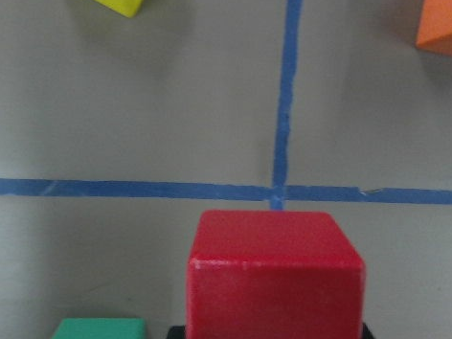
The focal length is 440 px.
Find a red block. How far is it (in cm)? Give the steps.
Location: (276, 278)
Opposite edges: (187, 310), (361, 314)
Span in pixels = sqrt((361 - 187)**2 + (314 - 310)**2) = 174 px
True span ~ 5.0 cm
Distance from the camera = focal length * true span / span in pixels = 440 * 5.0 / 174 = 12.6 cm
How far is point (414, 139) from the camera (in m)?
0.28
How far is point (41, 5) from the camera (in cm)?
24.2
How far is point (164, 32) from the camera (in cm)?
25.3
